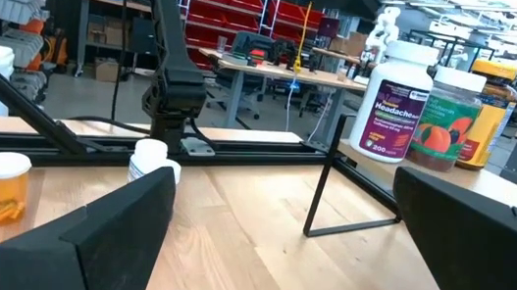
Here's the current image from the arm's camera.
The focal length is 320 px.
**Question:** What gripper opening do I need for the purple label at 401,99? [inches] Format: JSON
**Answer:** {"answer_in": 2.0}

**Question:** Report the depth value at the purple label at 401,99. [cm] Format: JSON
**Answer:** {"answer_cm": 33.6}

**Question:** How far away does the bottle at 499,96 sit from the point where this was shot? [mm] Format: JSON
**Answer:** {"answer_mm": 384}

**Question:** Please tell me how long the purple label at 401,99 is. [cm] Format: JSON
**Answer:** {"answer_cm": 7.9}

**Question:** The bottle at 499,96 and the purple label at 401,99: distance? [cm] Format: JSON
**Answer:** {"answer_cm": 15.2}

